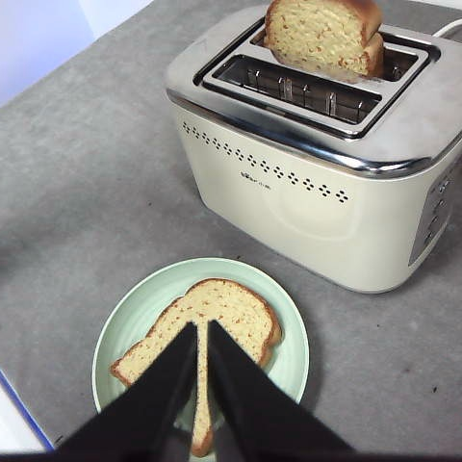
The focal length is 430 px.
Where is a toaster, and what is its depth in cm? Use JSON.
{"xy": [337, 170], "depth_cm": 29.8}
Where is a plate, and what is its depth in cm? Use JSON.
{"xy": [138, 310], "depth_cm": 45.2}
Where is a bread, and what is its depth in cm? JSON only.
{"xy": [325, 36], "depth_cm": 35.5}
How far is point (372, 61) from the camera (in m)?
0.34
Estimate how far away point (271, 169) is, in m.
0.35
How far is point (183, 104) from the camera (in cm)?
37.5
